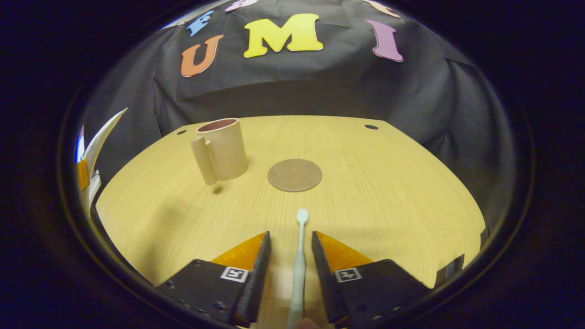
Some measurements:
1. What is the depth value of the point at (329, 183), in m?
0.224m
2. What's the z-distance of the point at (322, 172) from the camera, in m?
0.248m
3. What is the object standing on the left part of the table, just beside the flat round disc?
It is a light-coloured mug with a handle.
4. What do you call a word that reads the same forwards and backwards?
A word that reads the same in both directions is called a palindrome.
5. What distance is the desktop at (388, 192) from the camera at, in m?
0.193m
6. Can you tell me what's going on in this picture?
A fisheye view shows a gripper at a pale wooden table with a mug, a round coaster and a toothbrush on it, in front of a dark cloth decorated with colourful letters.
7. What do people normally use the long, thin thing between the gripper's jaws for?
Brushing teeth
